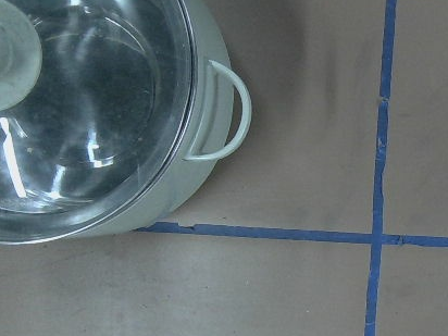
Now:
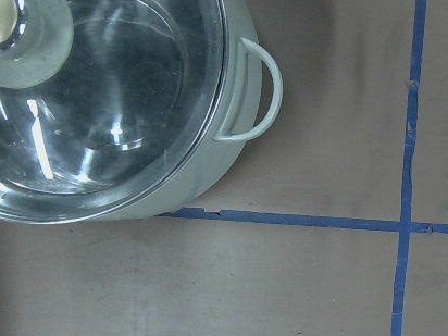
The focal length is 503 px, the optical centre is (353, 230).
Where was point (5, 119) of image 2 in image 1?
out of view
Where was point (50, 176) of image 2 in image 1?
[23, 194]
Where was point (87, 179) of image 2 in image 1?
[60, 197]
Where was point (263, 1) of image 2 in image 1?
[235, 19]
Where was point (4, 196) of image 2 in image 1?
out of view
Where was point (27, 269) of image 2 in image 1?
[1, 284]
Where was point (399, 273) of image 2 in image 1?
[372, 284]
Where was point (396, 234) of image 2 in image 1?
[368, 246]
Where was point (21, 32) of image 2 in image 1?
out of view
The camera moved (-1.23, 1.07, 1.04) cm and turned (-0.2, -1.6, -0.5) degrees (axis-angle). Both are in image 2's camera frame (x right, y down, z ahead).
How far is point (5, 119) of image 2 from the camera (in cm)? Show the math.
Match in image 1: out of view, so can't triangulate
Depth by eye ≈ 36.7 cm
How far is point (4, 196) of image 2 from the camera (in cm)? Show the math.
Match in image 1: out of view, so can't triangulate
Depth by eye ≈ 34.5 cm
